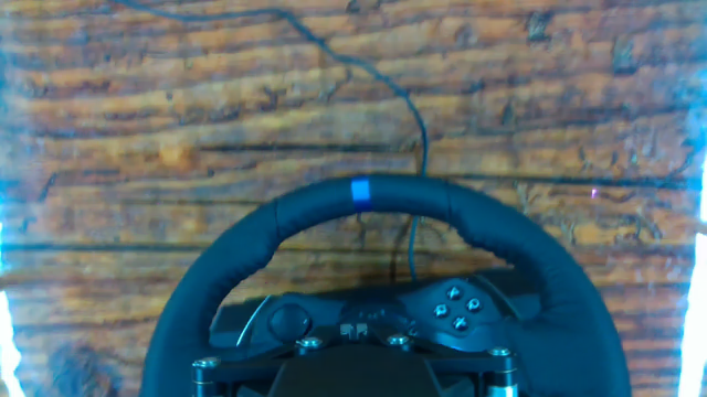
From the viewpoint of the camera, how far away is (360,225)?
0.291m

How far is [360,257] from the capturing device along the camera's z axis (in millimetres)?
294

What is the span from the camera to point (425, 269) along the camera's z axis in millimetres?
292

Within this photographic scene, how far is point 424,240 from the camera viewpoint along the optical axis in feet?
0.950
